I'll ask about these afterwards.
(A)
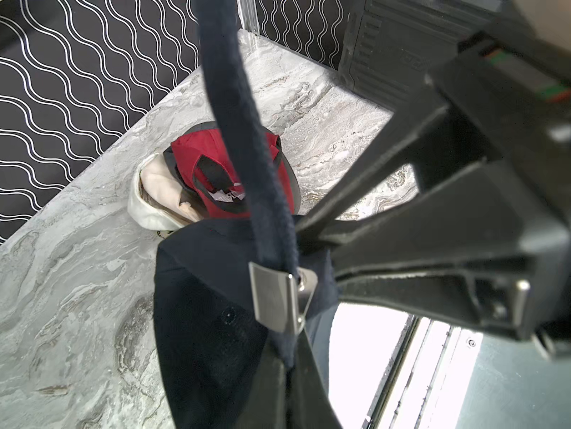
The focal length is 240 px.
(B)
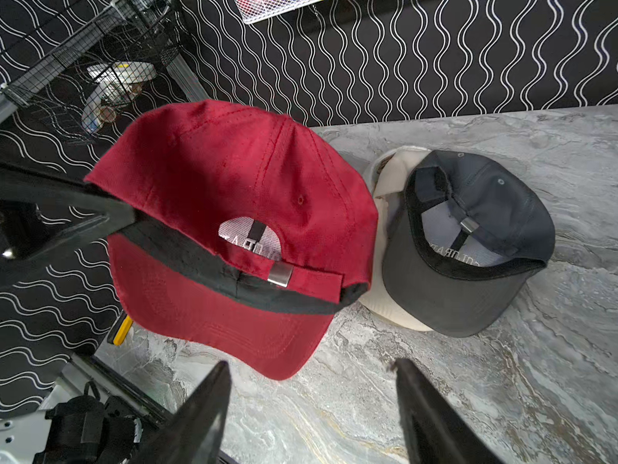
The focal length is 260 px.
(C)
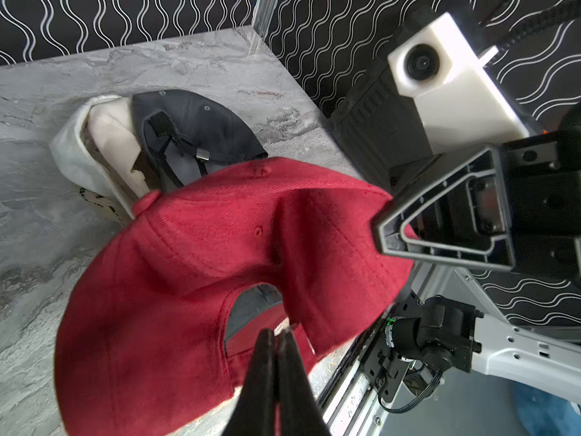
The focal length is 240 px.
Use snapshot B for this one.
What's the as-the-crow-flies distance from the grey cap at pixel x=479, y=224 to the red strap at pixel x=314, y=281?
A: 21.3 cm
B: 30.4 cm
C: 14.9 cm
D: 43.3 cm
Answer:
B: 30.4 cm
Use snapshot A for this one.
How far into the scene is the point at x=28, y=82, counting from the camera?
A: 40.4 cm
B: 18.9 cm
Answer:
A: 40.4 cm
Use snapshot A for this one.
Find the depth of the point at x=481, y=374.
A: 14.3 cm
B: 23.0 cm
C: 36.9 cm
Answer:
C: 36.9 cm
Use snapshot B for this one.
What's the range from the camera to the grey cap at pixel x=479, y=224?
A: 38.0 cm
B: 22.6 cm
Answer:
A: 38.0 cm
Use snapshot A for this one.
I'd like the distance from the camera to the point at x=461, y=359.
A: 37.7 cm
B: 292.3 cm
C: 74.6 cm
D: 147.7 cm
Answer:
A: 37.7 cm
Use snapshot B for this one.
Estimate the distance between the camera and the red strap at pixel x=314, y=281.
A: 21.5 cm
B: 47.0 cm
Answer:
A: 21.5 cm
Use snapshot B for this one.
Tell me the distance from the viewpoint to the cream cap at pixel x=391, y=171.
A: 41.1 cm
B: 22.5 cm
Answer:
A: 41.1 cm
